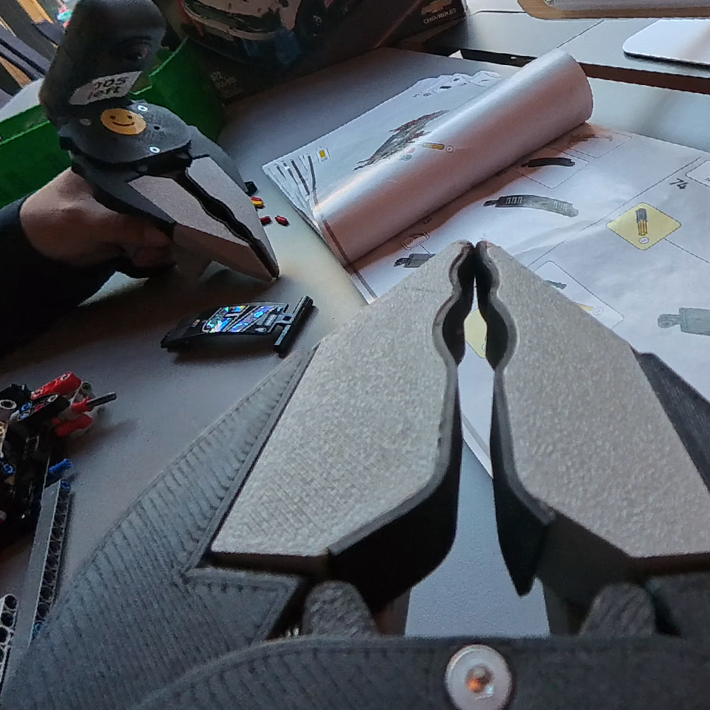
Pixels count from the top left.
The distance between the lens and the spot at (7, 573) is 30.3 cm.
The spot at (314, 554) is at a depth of 6.9 cm.
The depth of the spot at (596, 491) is 6.8 cm.
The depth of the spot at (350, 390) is 9.1 cm.
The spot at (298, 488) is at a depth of 7.7 cm.
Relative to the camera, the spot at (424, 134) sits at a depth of 34.1 cm.
